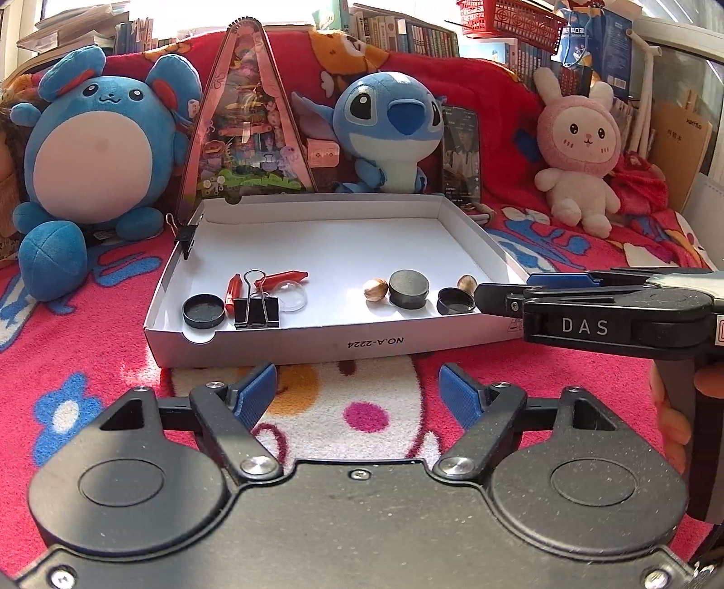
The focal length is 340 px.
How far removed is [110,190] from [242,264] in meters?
0.181

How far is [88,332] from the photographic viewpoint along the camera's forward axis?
0.673 feet

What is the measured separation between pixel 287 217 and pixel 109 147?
8.96 inches

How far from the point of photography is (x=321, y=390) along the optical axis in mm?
203

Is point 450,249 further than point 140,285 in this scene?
Yes

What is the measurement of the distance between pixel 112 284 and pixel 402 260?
0.951 ft

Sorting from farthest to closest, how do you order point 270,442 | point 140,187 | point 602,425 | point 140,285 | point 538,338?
point 140,187 > point 140,285 > point 270,442 > point 538,338 > point 602,425

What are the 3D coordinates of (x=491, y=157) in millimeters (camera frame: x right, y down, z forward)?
(227, -220, 522)

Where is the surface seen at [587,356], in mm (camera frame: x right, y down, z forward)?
(202, 64, 245)

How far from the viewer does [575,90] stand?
515 mm

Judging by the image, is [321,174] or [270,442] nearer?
[270,442]

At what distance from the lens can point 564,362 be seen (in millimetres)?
241

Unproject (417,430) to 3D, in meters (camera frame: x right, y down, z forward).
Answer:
(0.034, 0.086, 0.185)

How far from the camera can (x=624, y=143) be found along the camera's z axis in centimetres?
54.0

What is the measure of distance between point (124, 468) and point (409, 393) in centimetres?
18.2

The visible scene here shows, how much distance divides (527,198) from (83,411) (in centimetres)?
65.5

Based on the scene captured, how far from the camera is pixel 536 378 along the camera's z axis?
22.6 centimetres

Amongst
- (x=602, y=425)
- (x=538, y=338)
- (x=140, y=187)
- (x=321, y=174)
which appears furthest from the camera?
(x=321, y=174)

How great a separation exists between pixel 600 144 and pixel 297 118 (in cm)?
50.2

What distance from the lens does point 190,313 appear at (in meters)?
0.234

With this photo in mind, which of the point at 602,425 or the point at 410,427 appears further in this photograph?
the point at 410,427

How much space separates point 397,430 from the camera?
0.184 metres

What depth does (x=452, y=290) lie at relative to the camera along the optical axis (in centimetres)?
29.1
